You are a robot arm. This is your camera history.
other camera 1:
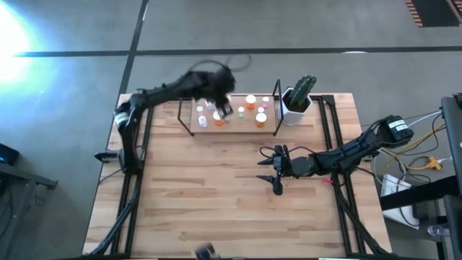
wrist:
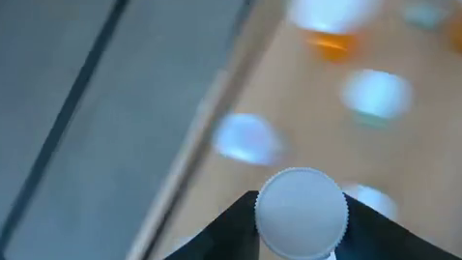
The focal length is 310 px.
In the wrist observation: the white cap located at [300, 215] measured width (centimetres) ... 2.6
